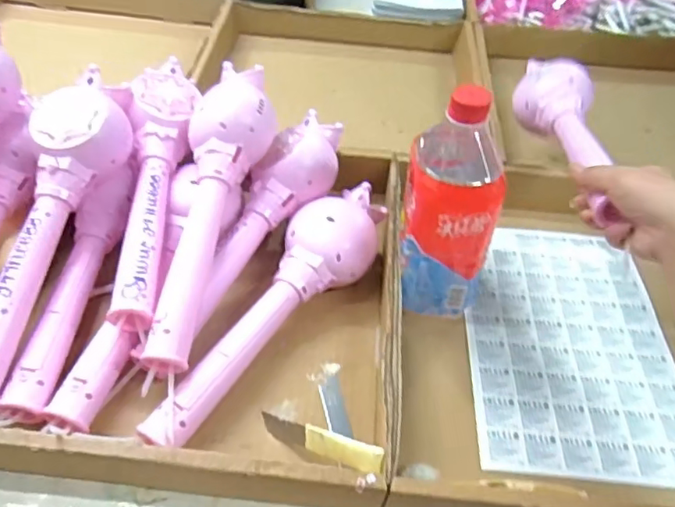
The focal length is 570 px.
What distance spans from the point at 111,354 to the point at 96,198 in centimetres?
16.8

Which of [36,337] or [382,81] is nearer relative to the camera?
[36,337]

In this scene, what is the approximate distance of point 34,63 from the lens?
0.753 metres

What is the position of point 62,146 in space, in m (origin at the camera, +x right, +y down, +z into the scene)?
(-0.244, -0.095, 0.496)

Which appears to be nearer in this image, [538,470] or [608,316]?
[538,470]

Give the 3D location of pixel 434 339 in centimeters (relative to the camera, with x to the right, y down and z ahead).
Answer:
(9.3, 8.2, 54.6)

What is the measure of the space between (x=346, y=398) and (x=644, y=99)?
599 millimetres

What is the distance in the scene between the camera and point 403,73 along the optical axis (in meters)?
0.852

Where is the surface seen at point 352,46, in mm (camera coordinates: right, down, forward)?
(23, -323, 884)

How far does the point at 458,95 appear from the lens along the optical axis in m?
0.426

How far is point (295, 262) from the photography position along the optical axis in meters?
0.515

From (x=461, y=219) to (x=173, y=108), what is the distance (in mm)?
309

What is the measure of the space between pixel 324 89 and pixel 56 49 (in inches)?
14.86

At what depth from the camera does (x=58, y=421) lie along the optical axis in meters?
0.429

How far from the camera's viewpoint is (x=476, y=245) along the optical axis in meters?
0.480

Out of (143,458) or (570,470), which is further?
(570,470)

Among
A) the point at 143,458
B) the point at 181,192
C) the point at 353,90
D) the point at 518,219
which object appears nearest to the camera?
the point at 143,458

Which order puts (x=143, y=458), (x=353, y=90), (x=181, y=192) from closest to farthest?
(x=143, y=458) → (x=181, y=192) → (x=353, y=90)

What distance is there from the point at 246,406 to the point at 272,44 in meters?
0.593

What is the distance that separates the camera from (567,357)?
0.532 metres

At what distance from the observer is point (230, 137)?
0.519 metres

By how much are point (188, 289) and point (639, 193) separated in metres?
0.361

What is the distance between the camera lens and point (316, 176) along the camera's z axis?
56.7 centimetres
